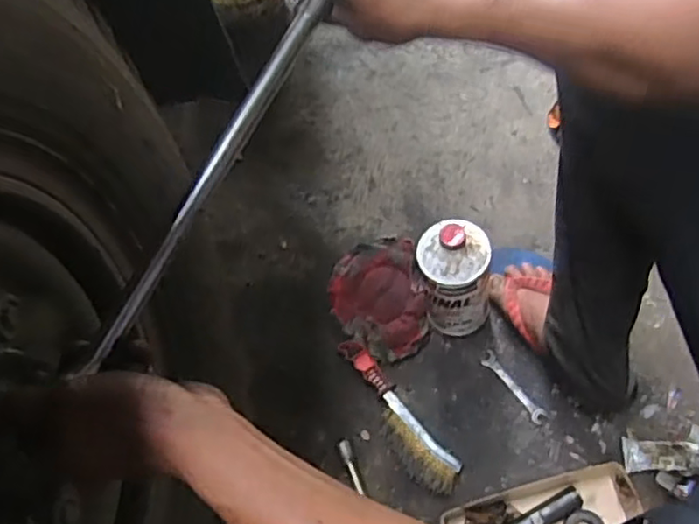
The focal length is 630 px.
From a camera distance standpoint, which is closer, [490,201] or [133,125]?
[133,125]

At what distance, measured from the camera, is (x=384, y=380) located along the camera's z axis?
852 mm

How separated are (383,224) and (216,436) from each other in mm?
639

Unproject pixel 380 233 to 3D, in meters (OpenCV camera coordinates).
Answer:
(0.049, -0.043, 0.962)

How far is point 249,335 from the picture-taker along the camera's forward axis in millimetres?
905

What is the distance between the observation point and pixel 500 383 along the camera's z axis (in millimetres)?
822

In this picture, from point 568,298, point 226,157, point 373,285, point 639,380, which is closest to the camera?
point 226,157

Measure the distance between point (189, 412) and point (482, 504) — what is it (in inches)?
19.05

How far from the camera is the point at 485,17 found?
445 millimetres

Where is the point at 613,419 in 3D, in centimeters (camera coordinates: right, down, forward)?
(34.1, 20.4, 77.4)

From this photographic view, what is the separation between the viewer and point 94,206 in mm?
563

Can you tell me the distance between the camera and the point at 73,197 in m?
0.543

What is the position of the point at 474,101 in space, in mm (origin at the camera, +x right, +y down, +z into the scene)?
(221, -282, 1098)

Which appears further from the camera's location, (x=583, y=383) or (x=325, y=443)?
(x=325, y=443)

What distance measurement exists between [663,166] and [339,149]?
0.633m

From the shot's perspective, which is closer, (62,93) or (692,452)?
(62,93)

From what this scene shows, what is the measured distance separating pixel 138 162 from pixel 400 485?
48.2cm

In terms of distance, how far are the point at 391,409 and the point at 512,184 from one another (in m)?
0.399

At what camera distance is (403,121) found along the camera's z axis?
42.45 inches

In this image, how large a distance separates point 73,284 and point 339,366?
0.403 meters

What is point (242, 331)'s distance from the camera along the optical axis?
35.72 inches

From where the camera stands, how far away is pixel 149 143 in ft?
1.987

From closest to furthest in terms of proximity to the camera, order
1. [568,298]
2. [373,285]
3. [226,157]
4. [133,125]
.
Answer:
[226,157] → [133,125] → [568,298] → [373,285]
